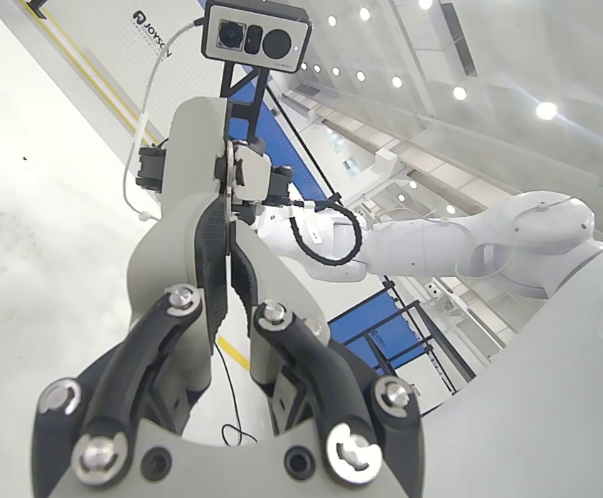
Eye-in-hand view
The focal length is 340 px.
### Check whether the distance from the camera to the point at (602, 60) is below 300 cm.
no

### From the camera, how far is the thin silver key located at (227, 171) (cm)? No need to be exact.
13 cm from the camera.

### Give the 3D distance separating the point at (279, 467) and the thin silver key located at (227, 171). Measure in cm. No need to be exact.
Somewhere around 10 cm.

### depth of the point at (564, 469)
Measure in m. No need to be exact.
That's 0.30 m.

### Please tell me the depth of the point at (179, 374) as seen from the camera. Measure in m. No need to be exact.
Estimated at 0.09 m.

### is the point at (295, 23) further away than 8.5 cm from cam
yes

